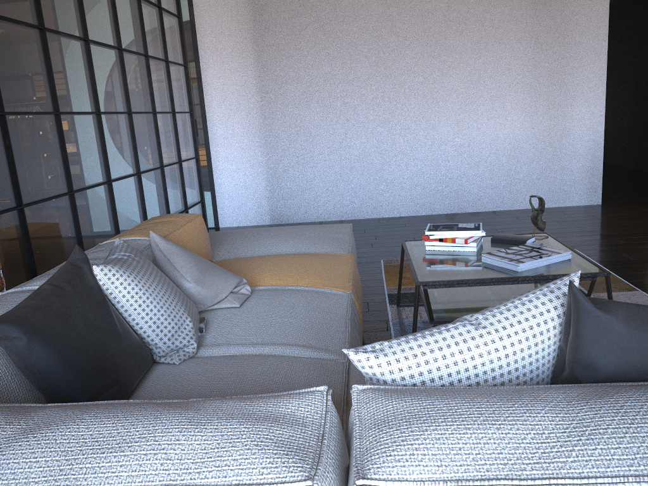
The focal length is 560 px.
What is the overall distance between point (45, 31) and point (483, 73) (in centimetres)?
412

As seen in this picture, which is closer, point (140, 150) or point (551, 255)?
point (551, 255)

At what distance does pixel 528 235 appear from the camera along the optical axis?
2.91 metres

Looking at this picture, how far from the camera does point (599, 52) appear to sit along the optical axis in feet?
17.6

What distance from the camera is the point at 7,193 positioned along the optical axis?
2235 millimetres

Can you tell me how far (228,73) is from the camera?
5.62 meters

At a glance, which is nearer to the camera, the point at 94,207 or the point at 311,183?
the point at 94,207

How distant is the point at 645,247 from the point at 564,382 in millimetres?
3527

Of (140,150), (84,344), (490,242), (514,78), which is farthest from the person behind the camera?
(514,78)

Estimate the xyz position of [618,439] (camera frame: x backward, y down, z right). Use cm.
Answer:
(-73, 25, 39)

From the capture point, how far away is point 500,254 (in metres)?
2.47

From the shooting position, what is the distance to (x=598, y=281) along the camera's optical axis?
3.32m

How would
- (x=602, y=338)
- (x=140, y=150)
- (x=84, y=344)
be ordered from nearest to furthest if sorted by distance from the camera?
(x=602, y=338), (x=84, y=344), (x=140, y=150)

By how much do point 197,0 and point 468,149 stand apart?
10.0 feet

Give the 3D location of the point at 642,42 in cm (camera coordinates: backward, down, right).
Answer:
(-765, -278, 434)

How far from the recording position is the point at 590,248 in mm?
4096

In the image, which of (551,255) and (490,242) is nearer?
(551,255)

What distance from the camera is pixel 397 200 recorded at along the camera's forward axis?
19.1ft

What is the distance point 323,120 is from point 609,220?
2821mm

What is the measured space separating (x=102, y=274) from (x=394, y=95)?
14.7 ft

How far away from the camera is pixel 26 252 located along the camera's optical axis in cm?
233

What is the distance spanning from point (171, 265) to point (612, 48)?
8.74 meters

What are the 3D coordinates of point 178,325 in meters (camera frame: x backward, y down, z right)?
(-1.72, 0.24, -0.45)
